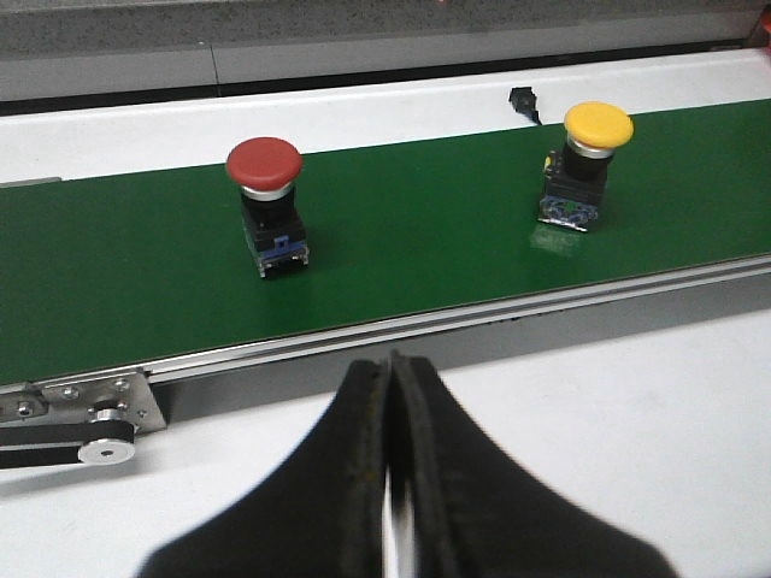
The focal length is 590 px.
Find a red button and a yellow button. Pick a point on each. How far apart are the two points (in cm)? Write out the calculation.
Red button: at (266, 163), depth ≈ 29.5 cm
Yellow button: at (598, 125), depth ≈ 33.4 cm
Difference across the image ≈ 18.1 cm
Depth difference = 33.4 - 29.5 = 3.9 cm
Total distance = √(difference across the image² + depth difference²) = √(18.1² + 3.9²) = 18.5 cm
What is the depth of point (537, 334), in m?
0.414
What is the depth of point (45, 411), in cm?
30.7
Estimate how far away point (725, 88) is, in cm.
62.2
